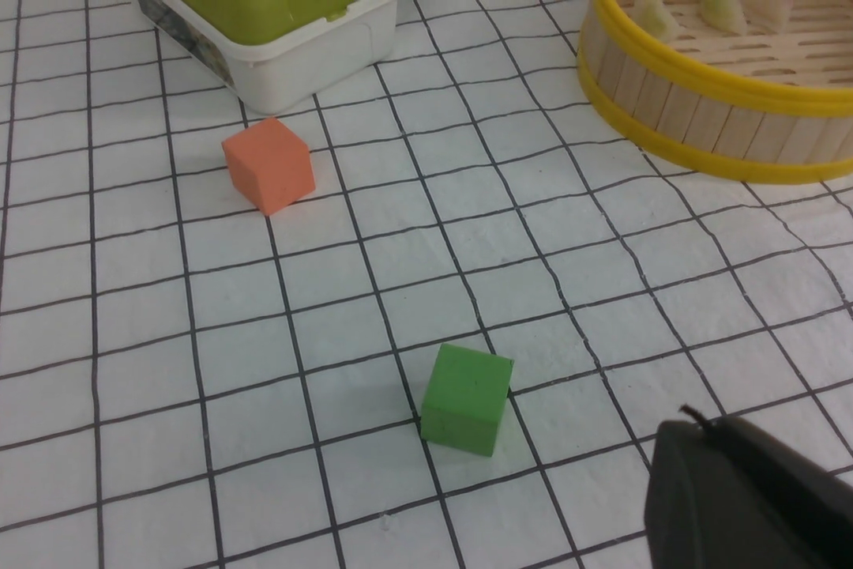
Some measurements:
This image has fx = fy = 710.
Q1. Tell which is farther away: the orange cube near (265,151) or the green cube near (469,384). Answer in a sentence.
A1. Of the orange cube near (265,151) and the green cube near (469,384), the camera is farther from the orange cube.

Q2. The green cube near (469,384) — how wide is it in reality? Use mm. Tell me briefly.
A2. The estimated width of the green cube near (469,384) is 36mm.

Q3. How far apart are the green cube near (469,384) and the orange cube near (265,151) in real space, point to point? Use mm. Answer in a sentence.
A3. The green cube near (469,384) and the orange cube near (265,151) sit about 198mm from each other.

